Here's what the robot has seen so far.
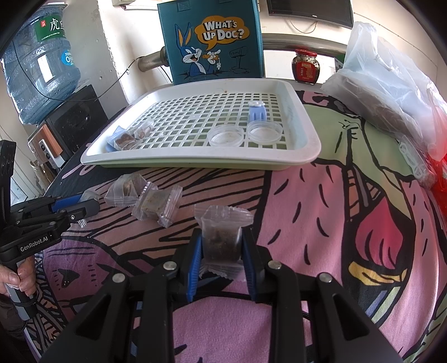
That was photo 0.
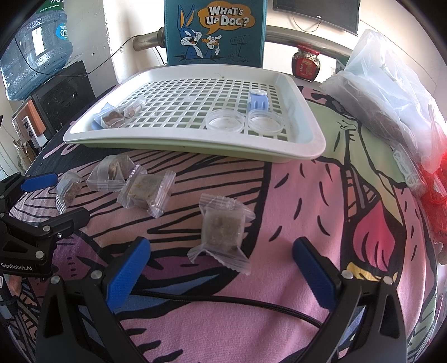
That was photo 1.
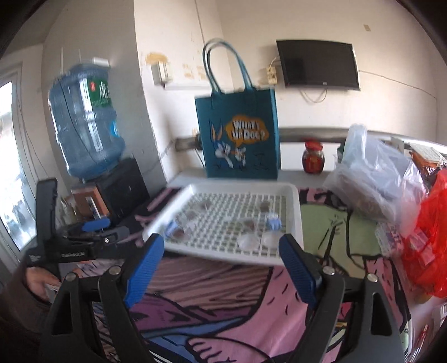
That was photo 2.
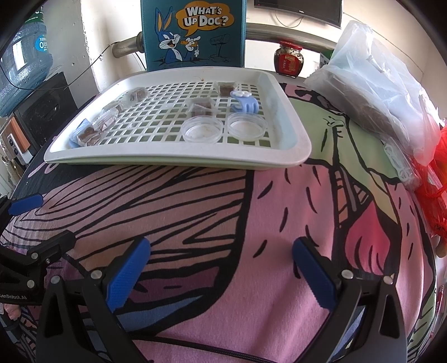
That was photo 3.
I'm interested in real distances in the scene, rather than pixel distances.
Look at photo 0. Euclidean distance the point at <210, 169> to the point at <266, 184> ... 6 cm.
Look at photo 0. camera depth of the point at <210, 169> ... 18 cm.
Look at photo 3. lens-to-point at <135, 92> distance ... 23 cm.
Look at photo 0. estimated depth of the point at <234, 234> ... 11 cm.
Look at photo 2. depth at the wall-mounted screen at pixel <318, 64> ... 101 cm.
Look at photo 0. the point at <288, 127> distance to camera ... 20 cm.
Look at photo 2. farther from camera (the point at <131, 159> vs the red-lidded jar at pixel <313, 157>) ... The point at <131, 159>.
